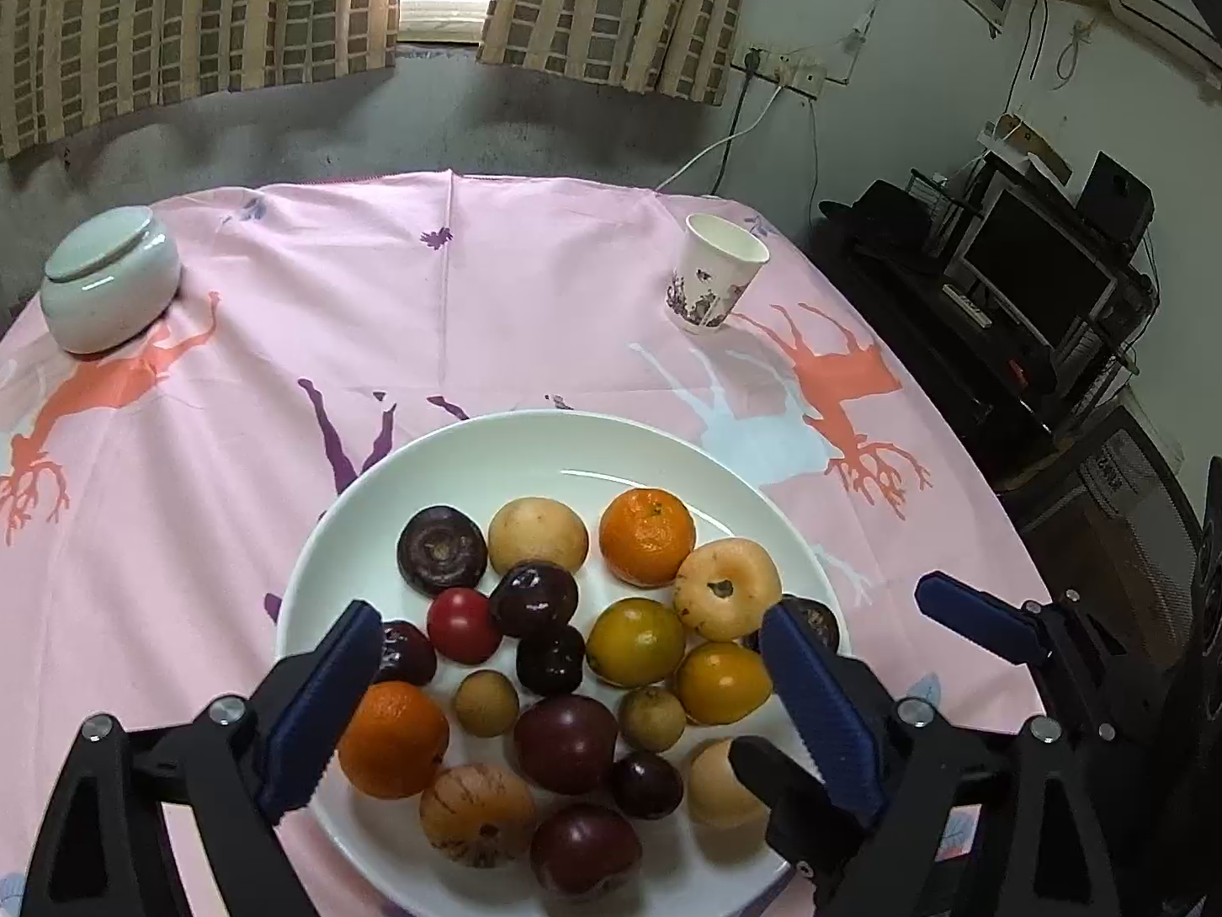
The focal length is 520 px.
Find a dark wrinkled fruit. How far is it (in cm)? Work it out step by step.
Location: (441, 549)
Edge pixels: (397, 558), (484, 540)
Span in the image = √((484 − 397)² + (558 − 540)²) = 89 px
True span ≈ 4.0 cm
Depth = focal length × true span / span in the image = 520 × 4.0 / 89 = 23.4 cm
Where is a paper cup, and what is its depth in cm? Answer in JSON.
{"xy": [721, 259], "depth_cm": 35.2}
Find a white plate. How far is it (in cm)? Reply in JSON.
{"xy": [698, 876], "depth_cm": 15.6}
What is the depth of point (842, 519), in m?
0.302
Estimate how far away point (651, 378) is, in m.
0.361
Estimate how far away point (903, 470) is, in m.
0.337
